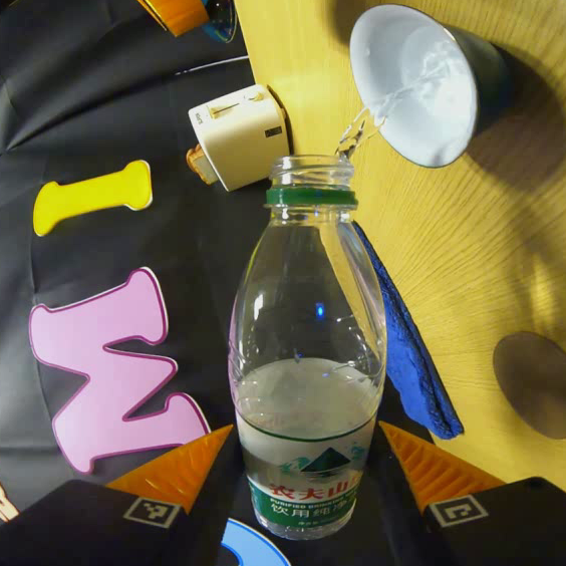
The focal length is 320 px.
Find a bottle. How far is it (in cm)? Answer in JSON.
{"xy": [308, 317], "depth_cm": 9.4}
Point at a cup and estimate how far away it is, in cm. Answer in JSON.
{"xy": [406, 48], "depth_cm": 7.5}
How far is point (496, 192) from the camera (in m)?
0.12
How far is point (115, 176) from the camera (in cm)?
59.8
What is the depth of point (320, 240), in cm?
9.7
